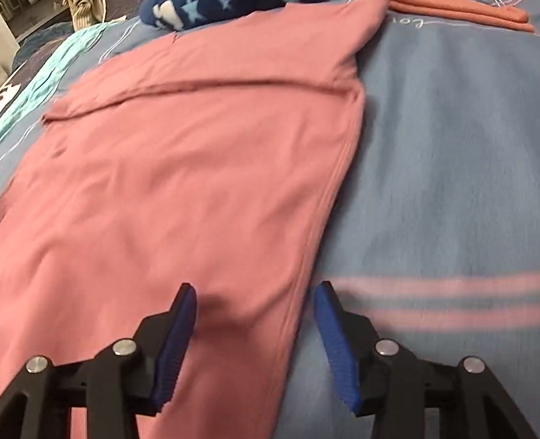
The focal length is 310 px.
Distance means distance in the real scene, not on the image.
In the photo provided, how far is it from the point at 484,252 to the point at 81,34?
1043 mm

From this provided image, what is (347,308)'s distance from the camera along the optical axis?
11.1cm

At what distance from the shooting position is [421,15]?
9.80 inches

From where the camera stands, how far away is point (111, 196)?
179mm

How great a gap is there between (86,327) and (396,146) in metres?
0.19

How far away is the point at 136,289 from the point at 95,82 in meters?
0.39

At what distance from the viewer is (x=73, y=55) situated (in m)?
0.61

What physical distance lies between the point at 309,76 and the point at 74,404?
0.741 ft

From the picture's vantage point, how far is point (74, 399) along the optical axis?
0.197 feet

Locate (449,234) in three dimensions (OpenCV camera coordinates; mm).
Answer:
(77, 7, 115)

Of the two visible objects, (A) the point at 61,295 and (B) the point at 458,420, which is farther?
(A) the point at 61,295

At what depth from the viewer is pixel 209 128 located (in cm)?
19.5

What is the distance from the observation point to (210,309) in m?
0.12

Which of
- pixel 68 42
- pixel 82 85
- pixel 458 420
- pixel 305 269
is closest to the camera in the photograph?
pixel 458 420

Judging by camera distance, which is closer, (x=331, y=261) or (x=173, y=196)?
(x=331, y=261)

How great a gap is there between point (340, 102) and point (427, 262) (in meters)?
0.11

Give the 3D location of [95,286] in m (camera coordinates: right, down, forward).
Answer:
(-0.091, 0.036, 0.139)

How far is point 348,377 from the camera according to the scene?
0.235 ft

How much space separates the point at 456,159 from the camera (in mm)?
134

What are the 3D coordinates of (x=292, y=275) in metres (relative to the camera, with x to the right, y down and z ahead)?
(0.009, 0.022, 0.117)

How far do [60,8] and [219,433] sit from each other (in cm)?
395.1

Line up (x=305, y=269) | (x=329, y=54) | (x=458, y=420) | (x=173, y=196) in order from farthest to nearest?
1. (x=329, y=54)
2. (x=173, y=196)
3. (x=305, y=269)
4. (x=458, y=420)

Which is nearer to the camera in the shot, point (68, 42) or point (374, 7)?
point (374, 7)
